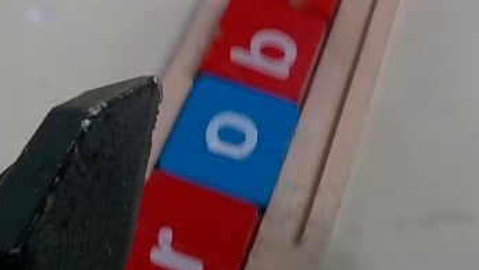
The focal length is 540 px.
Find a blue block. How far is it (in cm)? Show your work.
Position in the image: (229, 143)
Edges: (179, 119), (284, 157)
Span in the image = sqrt((284 - 179)^2 + (157 - 119)^2) = 112 px
Actual span ≈ 3.1 cm
Depth = focal length * actual span / span in the image = 540 * 3.1 / 112 = 14.9 cm
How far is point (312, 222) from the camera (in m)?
0.143
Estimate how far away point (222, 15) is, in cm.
17.1
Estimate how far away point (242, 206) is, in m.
0.141
